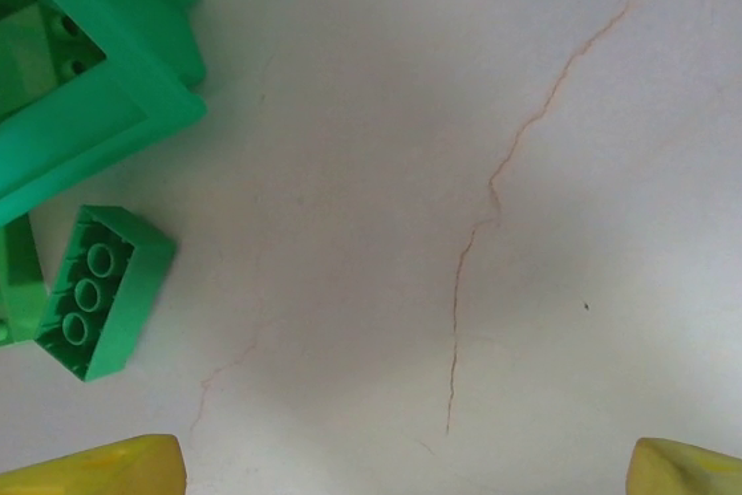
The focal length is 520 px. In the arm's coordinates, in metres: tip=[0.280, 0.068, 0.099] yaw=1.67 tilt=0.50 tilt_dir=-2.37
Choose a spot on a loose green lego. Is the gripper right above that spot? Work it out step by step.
Loose green lego: at (101, 291)
Going straight down, the gripper lands at: (488, 357)
Offset right in the image ≈ -0.146 m
Offset up in the image ≈ 0.019 m
Image right, in the arm's axes = (cos(yaw), sin(yaw)) = (cos(1.67), sin(1.67)) = (-0.099, 0.995)
Image up, in the arm's axes = (-sin(yaw), cos(yaw)) = (-0.995, -0.099)
Move = offset right · image right + offset up · image up = -0.146 · (-0.099, 0.995) + 0.019 · (-0.995, -0.099) = (-0.004, -0.147) m
Goal = tip + move = (0.280, 0.068) + (-0.004, -0.147) = (0.276, -0.079) m
Length of the move = √((-0.004)² + (-0.147)²) = 0.147 m
Lined up (within 0.02 m)? 0.147 ≥ 0.02, so no
